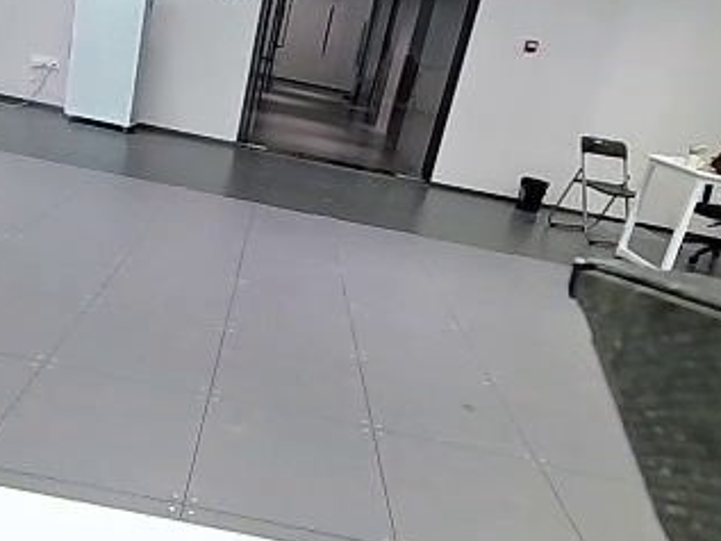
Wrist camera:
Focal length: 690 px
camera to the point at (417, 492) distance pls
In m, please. About 1.58 metres
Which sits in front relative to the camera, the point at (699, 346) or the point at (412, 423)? The point at (699, 346)
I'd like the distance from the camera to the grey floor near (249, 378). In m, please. About 1.90 metres
